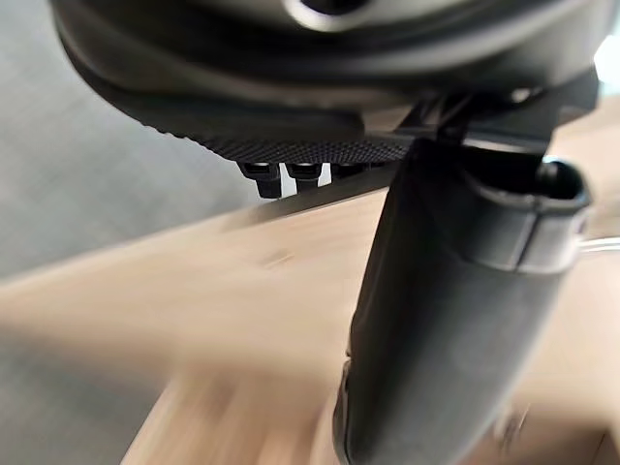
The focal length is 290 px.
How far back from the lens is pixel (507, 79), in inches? 1.7
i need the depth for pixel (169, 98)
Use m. 0.043
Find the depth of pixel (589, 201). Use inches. 1.8
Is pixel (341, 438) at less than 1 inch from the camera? no
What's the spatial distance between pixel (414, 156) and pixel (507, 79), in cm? 1.8
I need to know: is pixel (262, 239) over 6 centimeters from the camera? yes
